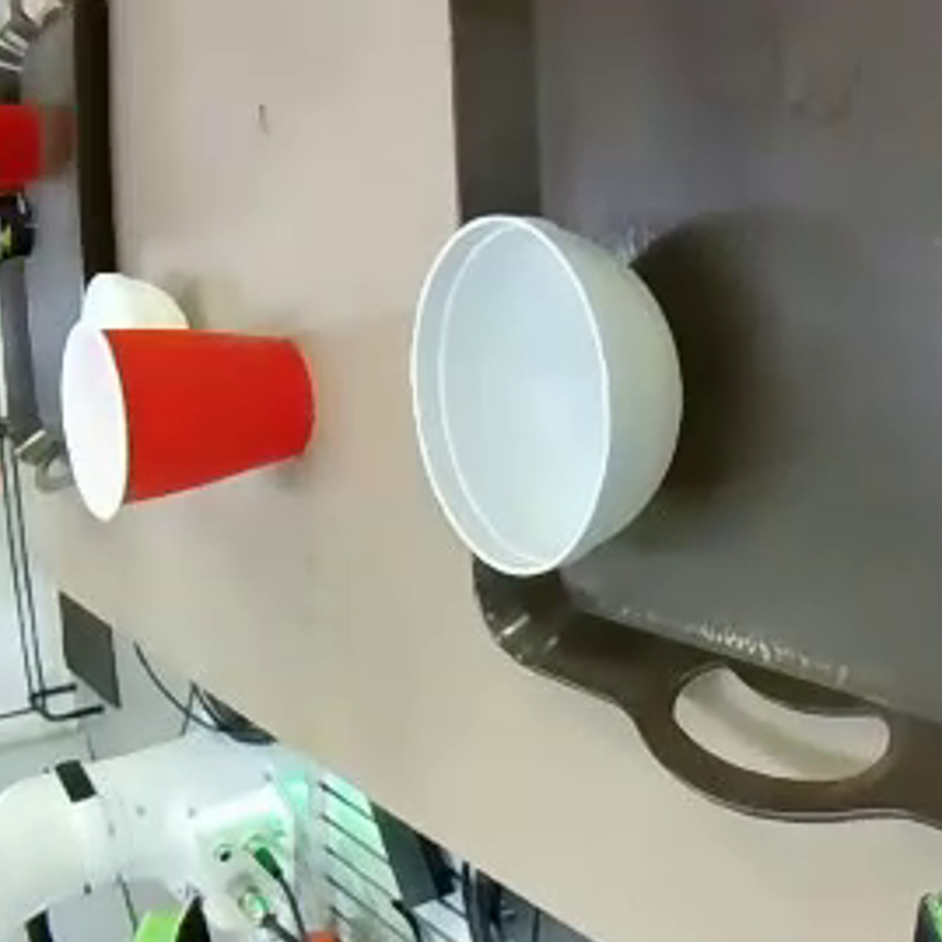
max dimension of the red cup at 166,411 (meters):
0.128
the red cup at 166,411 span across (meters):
0.077
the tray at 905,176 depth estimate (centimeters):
31.8
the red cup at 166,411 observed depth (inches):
22.6
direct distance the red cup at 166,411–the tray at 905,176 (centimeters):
37.5
